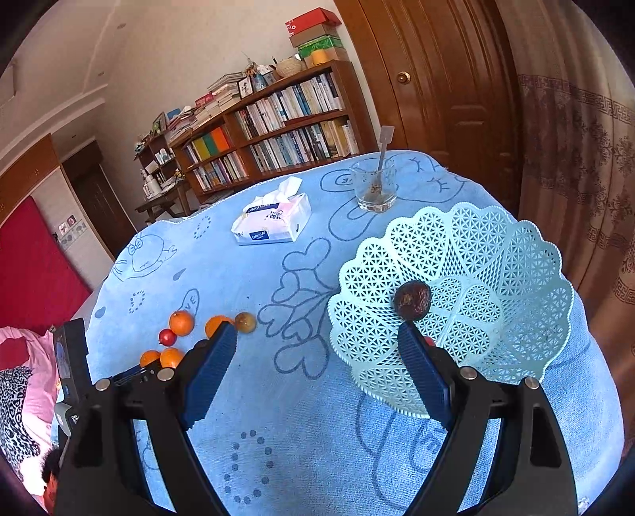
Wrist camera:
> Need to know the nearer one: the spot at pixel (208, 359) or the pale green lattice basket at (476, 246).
Pretty sure it's the spot at pixel (208, 359).
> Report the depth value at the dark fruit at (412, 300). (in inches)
The depth is 8.2 inches.
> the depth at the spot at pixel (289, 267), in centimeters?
About 35.0 centimeters.
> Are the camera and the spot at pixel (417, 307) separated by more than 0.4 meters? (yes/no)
no
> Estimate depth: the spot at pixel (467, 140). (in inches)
About 39.1 inches.
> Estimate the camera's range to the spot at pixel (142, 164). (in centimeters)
227.1 centimeters, roughly.
